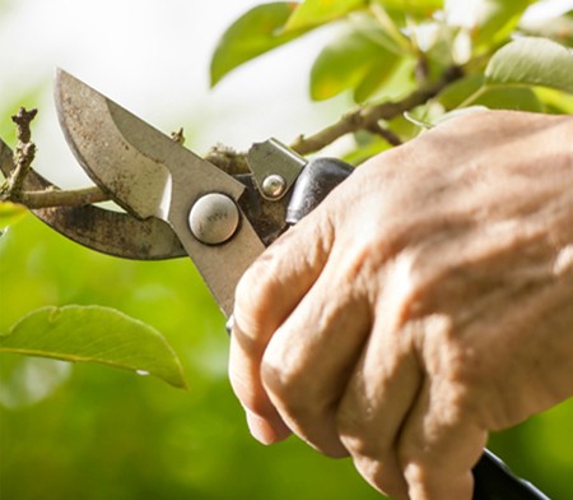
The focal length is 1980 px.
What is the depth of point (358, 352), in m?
0.52
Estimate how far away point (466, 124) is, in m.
0.54
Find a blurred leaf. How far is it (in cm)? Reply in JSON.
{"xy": [352, 66], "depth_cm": 79.3}
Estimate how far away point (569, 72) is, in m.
0.67
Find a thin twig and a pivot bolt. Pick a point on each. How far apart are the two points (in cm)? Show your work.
Thin twig: pixel (372, 115), depth ≈ 69.8 cm
Pivot bolt: pixel (214, 218), depth ≈ 59.7 cm
Offset across the image ≈ 6.4 cm
Depth offset = 69.8 - 59.7 = 10.1 cm
Distance = √(offset across the image² + depth offset²) = √(6.4² + 10.1²) = 12.0 cm
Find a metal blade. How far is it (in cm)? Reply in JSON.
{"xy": [155, 180], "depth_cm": 60.2}
